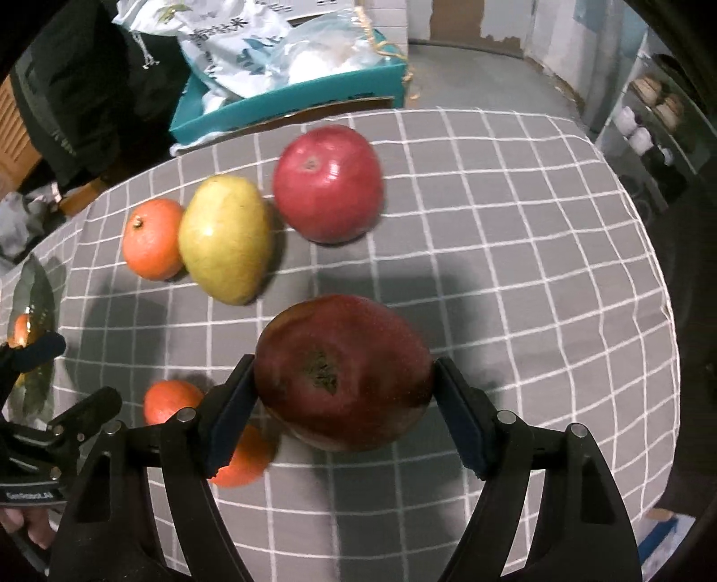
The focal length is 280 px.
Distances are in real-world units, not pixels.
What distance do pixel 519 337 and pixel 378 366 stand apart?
0.120m

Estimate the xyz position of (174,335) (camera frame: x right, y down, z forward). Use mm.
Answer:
(-131, 35, 180)

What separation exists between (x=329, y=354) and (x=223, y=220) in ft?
0.325

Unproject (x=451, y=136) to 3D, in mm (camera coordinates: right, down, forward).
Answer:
(87, -127, 193)

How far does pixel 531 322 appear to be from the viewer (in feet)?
0.500

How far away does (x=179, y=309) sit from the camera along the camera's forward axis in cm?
18.7

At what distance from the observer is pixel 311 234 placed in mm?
164

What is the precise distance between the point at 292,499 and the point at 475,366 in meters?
0.140

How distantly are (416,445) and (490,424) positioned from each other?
8.7 cm

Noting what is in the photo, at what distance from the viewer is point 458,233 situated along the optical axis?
18.1 cm

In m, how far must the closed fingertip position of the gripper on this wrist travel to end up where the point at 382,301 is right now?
0.057

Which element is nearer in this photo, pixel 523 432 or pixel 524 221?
pixel 523 432

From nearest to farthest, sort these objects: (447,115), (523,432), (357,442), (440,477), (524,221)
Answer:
(523,432) < (357,442) < (440,477) < (524,221) < (447,115)

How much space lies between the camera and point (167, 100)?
0.369 metres

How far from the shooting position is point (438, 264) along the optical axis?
0.176 m

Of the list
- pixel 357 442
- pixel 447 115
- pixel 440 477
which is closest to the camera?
pixel 357 442

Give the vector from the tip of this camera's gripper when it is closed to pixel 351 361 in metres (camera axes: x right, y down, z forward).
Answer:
(0.000, -0.014, -0.044)

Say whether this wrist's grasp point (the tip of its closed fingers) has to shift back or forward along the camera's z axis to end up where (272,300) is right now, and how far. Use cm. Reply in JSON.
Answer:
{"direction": "forward", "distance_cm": 5.3}

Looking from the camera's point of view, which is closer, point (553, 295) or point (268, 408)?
point (268, 408)

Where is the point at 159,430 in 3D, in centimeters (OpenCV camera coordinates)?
(-6.0, 4.6, 6.6)

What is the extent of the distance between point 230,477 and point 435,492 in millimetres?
116

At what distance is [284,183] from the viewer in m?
0.148

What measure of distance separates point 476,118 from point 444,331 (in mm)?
189

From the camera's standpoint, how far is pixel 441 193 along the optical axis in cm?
19.0

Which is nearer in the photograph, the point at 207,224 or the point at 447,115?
the point at 207,224

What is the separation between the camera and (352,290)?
179 millimetres

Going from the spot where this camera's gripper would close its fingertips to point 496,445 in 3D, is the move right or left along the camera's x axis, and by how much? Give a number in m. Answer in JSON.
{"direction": "right", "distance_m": 0.042}
